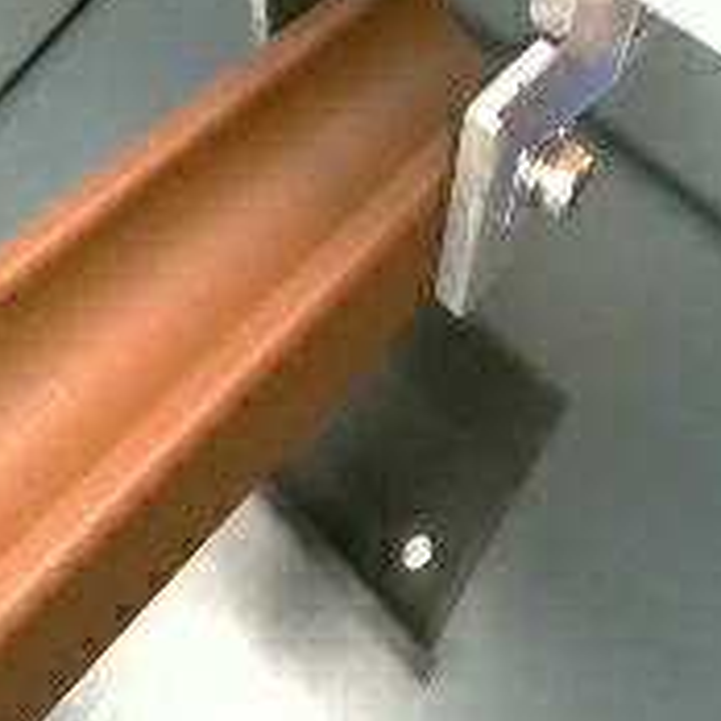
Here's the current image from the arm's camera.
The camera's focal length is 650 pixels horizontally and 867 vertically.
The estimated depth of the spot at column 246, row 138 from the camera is 13cm.
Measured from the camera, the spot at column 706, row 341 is 32cm away.
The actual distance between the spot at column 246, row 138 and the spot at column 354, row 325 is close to 4cm.
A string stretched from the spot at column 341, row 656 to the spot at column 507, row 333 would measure 14cm.
